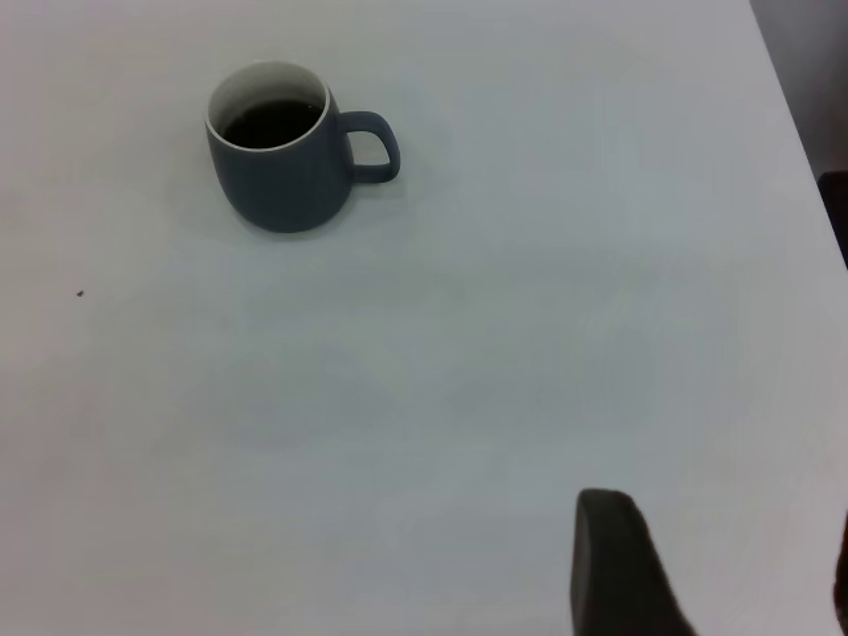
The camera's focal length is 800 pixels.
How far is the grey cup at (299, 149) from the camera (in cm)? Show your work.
Real size: about 11.6 cm
Edge pixels: (246, 66), (339, 210)
Apparent size = sqrt((339 - 246)^2 + (210 - 66)^2) = 171 px
Depth = focal length * real size / apparent size = 800 * 11.6 / 171 = 54.3 cm
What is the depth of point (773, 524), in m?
0.464
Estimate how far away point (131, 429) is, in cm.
50.7
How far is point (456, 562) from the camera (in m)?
0.459
